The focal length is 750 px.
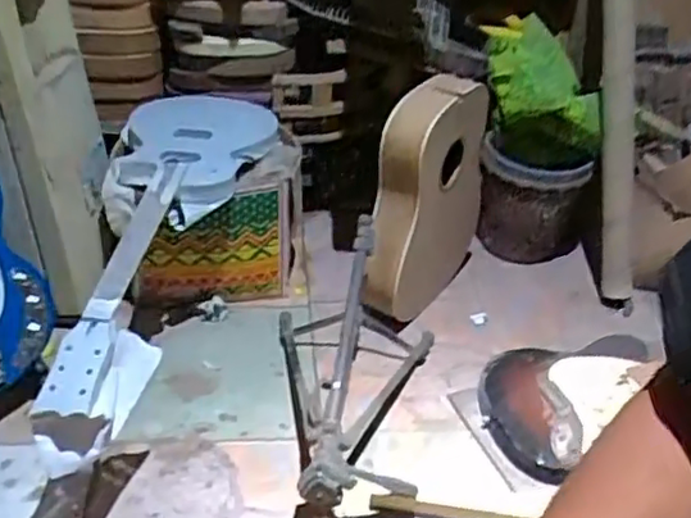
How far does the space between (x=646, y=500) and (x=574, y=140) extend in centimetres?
142.3

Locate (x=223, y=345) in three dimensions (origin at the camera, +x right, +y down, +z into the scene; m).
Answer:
(-0.253, 0.180, 1.550)

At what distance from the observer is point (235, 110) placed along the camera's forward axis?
1.695 meters

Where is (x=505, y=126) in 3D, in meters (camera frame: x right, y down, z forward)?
(0.349, -0.290, 1.657)

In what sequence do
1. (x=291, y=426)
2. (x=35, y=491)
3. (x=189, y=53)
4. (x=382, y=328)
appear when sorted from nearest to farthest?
(x=35, y=491) → (x=291, y=426) → (x=382, y=328) → (x=189, y=53)

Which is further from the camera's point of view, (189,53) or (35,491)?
(189,53)

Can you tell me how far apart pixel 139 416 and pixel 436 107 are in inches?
31.14

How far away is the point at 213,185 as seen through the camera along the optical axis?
144.9 cm

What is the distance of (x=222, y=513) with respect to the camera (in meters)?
1.238

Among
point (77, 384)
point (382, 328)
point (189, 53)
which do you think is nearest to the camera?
point (77, 384)

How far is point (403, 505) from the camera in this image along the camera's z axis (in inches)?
48.63

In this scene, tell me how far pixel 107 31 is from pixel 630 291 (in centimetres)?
133.0

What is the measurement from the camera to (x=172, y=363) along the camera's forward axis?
146.7 cm

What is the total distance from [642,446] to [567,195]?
1421 mm

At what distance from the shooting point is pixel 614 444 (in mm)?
419

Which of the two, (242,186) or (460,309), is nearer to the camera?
(242,186)

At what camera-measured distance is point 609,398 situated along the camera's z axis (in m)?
1.422

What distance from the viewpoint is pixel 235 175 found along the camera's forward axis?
59.15 inches

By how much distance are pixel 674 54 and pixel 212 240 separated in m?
1.223

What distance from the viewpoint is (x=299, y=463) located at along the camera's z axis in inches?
52.57

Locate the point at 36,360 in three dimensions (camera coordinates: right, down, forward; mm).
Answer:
(-558, 184, 1334)

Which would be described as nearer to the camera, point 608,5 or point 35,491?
point 35,491

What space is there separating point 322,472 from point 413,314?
567 millimetres
